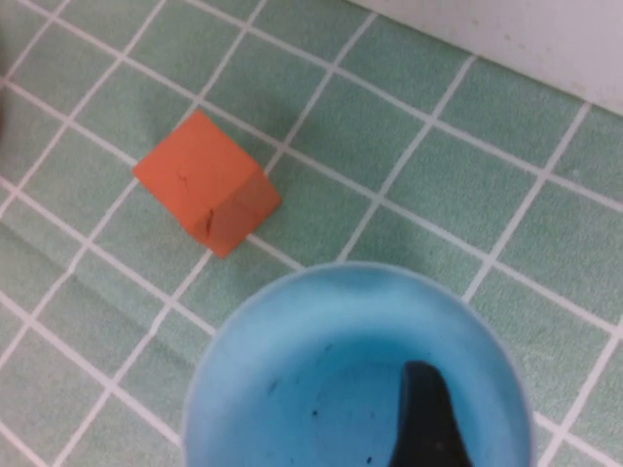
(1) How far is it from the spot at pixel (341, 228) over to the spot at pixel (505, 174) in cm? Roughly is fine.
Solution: 7
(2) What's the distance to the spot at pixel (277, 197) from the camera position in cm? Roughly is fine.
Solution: 26
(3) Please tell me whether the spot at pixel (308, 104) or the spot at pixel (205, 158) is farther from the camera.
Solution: spot at pixel (308, 104)
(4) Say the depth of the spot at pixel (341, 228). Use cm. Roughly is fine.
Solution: 26
